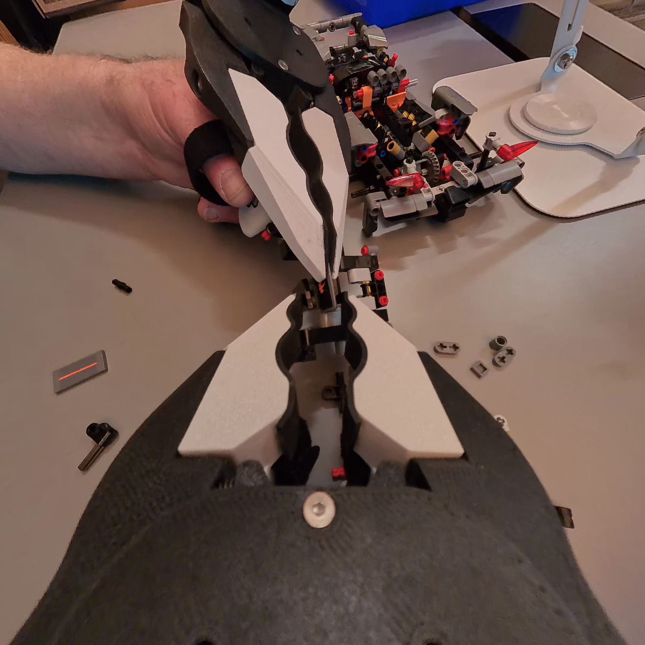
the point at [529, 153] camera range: 24.7 cm
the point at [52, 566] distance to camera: 13.7 cm
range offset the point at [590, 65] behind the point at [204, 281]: 10.2 cm
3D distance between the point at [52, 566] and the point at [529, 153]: 44.1 cm
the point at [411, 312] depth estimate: 18.9 cm
